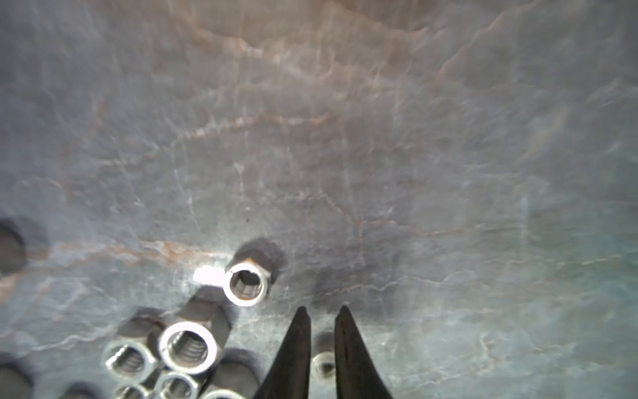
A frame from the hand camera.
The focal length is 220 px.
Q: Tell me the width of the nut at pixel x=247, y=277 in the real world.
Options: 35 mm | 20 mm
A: 20 mm
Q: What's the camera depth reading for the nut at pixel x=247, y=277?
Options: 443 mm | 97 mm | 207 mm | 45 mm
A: 97 mm
